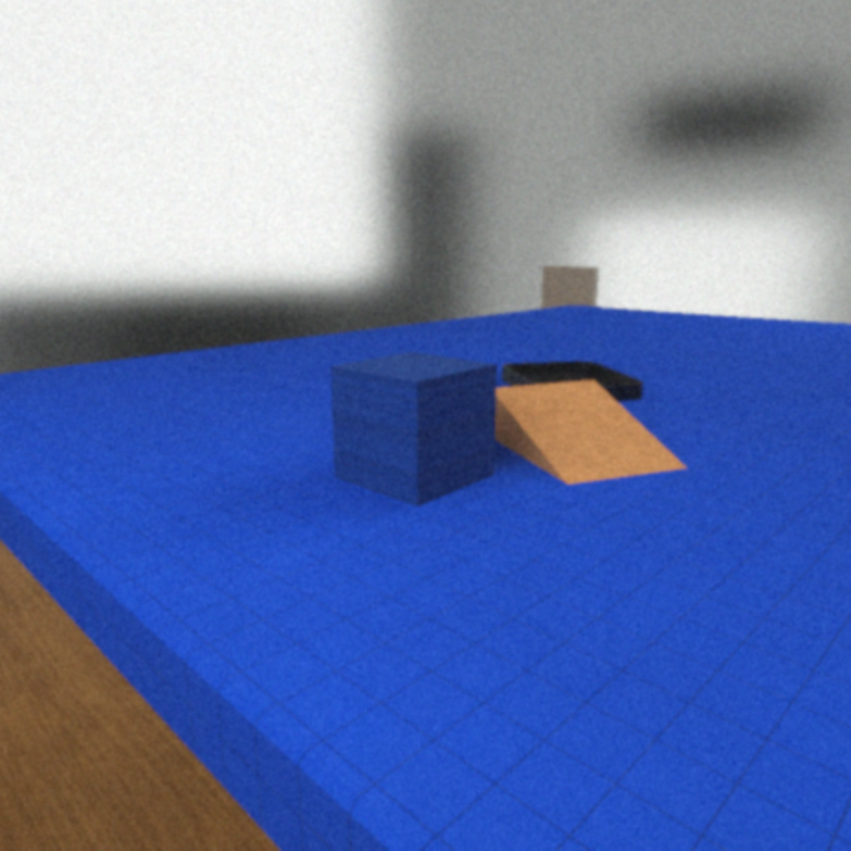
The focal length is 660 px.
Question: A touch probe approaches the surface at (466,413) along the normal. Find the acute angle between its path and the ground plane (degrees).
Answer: 0°

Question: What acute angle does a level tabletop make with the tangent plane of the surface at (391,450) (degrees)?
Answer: 90°

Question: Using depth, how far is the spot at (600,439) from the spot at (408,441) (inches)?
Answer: 4.0 inches

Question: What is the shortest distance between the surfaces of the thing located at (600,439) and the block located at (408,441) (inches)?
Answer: 0.9 inches

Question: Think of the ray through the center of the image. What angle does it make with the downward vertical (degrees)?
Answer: 75°

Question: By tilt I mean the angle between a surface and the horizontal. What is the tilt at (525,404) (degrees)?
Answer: 19°

